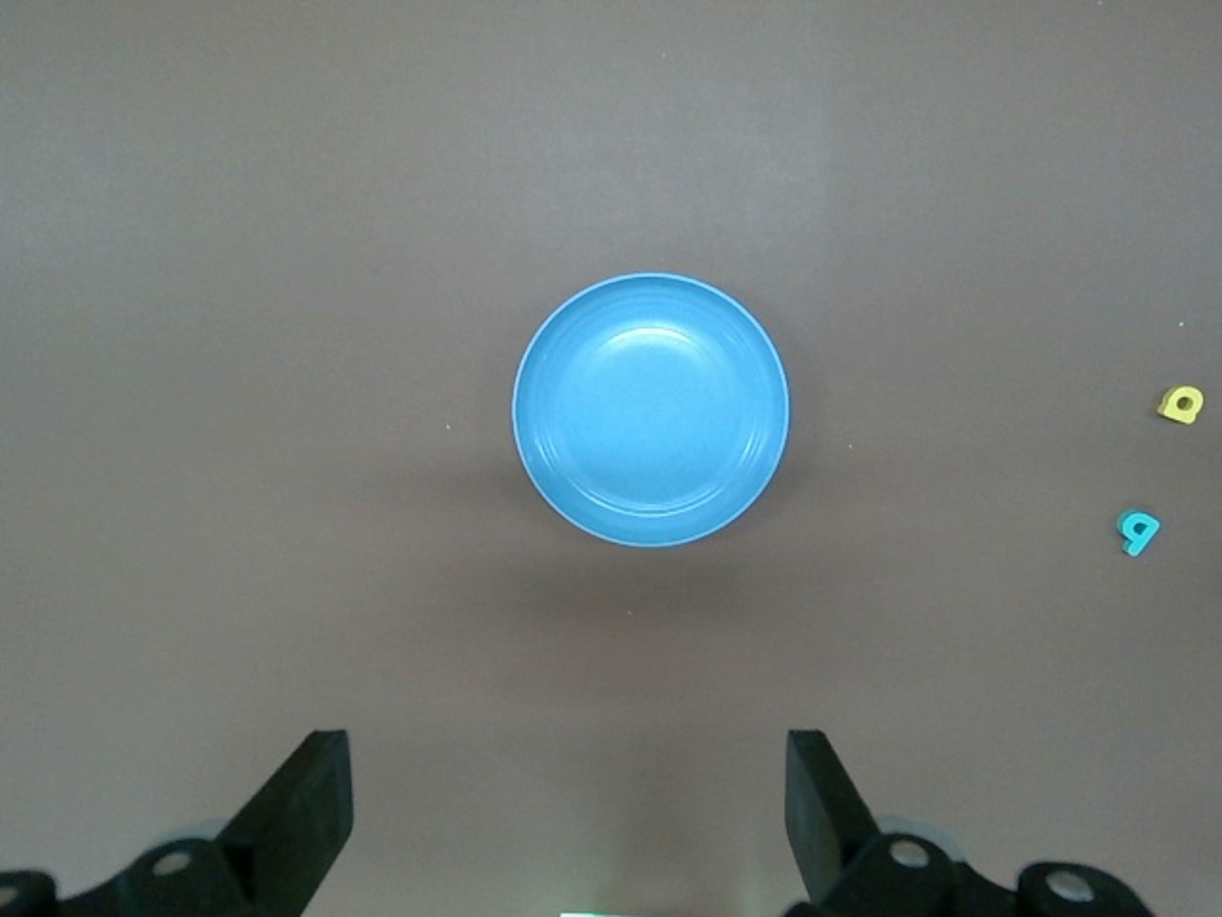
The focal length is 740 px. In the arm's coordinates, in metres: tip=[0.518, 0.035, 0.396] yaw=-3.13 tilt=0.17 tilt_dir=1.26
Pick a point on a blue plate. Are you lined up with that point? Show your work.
Blue plate: at (652, 396)
Where the gripper would land: (631, 419)
Offset right in the picture ≈ 0.015 m
Offset up in the picture ≈ 0.017 m
Picture right, in the arm's axes = (cos(yaw), sin(yaw)) = (cos(-3.13), sin(-3.13)) = (-1.000, -0.012)
Picture up, in the arm's axes = (-sin(yaw), cos(yaw)) = (0.012, -1.000)
Move = offset right × picture right + offset up × picture up = 0.015 × (-1.000, -0.012) + 0.017 × (0.012, -1.000) = (-0.015, -0.017) m
Goal = tip + move = (0.518, 0.035) + (-0.015, -0.017) = (0.503, 0.018) m
Length of the move = √((-0.015)² + (-0.017)²) = 0.023 m
Lined up (within 0.02 m)? 0.023 ≥ 0.02, so no
